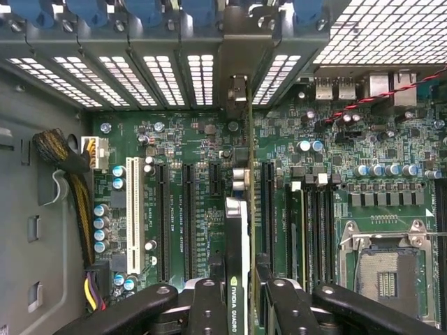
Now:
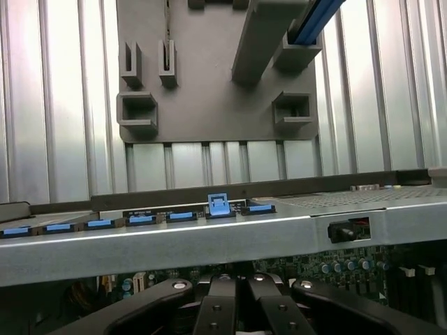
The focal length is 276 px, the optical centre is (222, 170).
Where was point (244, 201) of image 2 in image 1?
hidden
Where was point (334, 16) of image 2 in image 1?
out of view
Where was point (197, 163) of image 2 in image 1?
hidden
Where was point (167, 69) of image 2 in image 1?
out of view
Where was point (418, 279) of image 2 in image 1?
out of view
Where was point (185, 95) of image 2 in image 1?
out of view
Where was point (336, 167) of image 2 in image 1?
hidden
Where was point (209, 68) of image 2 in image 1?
out of view
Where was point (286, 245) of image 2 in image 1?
moved
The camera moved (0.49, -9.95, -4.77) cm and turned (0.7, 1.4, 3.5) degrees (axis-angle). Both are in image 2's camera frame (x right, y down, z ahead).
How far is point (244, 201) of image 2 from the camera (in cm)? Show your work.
In image 1: hidden, so can't triangulate
Depth ≈ 27.3 cm
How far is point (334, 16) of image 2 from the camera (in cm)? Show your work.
In image 1: out of view, so can't triangulate
Depth ≈ 31.0 cm
